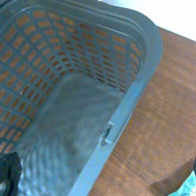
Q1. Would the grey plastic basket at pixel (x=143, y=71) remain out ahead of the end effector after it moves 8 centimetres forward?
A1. Yes.

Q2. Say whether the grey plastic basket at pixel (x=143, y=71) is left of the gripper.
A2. No.

